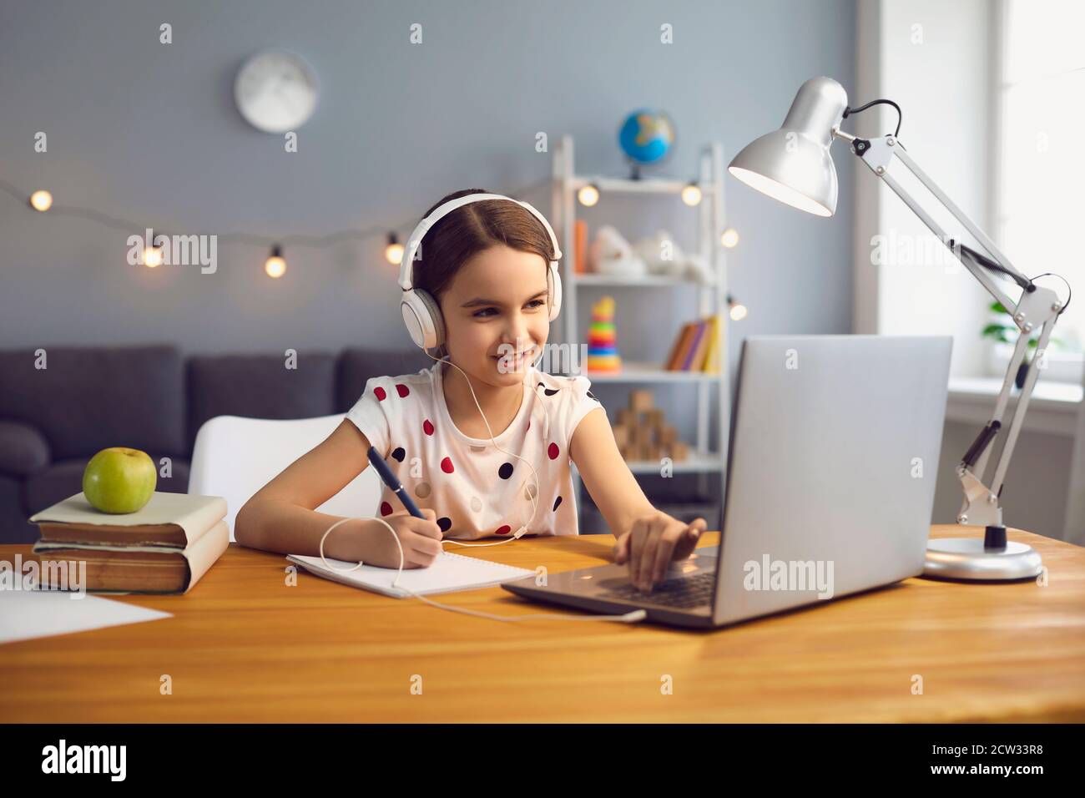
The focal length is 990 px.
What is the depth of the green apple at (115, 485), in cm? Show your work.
Endpoints: (82, 480), (157, 480)
Physical size ~ 7.3 cm
Size in the image = 157 - 82 = 75 px
Depth = focal length * physical size / size in the image = 990 * 7.3 / 75 = 96.4 cm
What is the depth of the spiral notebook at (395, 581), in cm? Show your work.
Endpoints: (318, 577), (534, 573)
Physical size ~ 21.6 cm
Size in the image = sqrt((534 - 318)**2 + (577 - 573)**2) = 216 px
Depth = focal length * physical size / size in the image = 990 * 21.6 / 216 = 99.0 cm
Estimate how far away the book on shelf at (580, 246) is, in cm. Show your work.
Endpoints: (580, 219), (581, 274)
Physical size ~ 20.5 cm
Size in the image = sqrt((581 - 580)**2 + (274 - 219)**2) = 55 px
Depth = focal length * physical size / size in the image = 990 * 20.5 / 55 = 369.0 cm
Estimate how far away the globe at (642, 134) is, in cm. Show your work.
Endpoints: (617, 137), (675, 137)
Physical size ~ 21.6 cm
Size in the image = 675 - 617 = 58 px
Depth = focal length * physical size / size in the image = 990 * 21.6 / 58 = 368.7 cm
